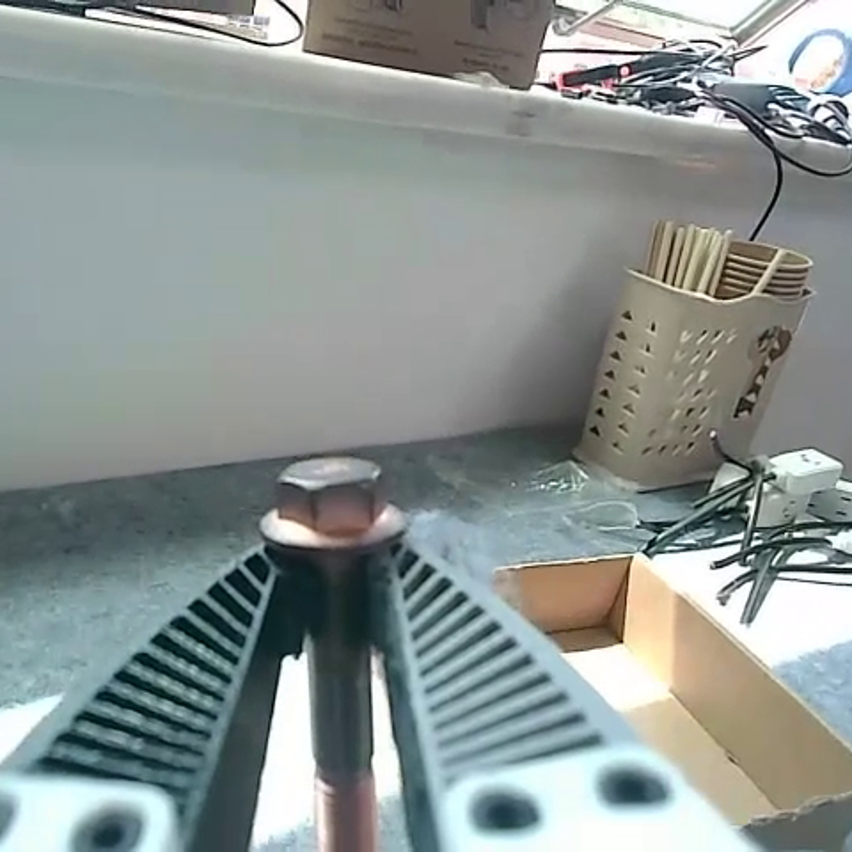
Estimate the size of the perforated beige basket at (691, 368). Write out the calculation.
Real size ≈ 15.2 cm
Edge pixels: (654, 487), (714, 299)
Apparent size = √((714 - 654)² + (487 - 299)²) = 197 px
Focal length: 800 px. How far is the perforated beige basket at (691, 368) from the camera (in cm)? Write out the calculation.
Distance = focal length × real size / apparent size = 800 × 15.2 / 197 = 61.7 cm
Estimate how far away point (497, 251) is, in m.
0.592
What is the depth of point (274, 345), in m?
0.537
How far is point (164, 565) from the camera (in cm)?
44.9
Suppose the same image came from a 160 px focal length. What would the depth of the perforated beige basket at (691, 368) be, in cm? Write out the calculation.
Distance = focal length × real size / apparent size = 160 × 15.2 / 197 = 12.3 cm
